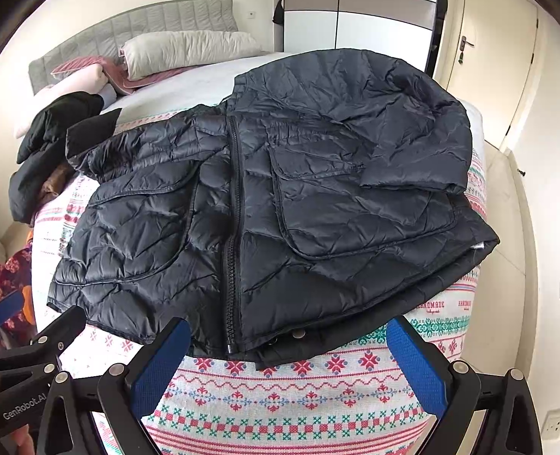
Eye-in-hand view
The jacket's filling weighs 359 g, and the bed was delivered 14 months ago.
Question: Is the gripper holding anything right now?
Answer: No, its jaws are open and nothing is held between them.

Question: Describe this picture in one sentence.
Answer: A dark quilted jacket lies spread out on a bed with a patterned cover, with black gripper jaws with blue pads in the foreground.

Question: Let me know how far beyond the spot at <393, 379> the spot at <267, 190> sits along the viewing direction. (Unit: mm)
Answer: 137 mm

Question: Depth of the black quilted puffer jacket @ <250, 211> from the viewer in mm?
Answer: 255 mm

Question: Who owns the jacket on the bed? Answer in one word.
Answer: Unknown

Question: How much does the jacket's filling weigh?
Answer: The jacket's filling weighs 359 g.

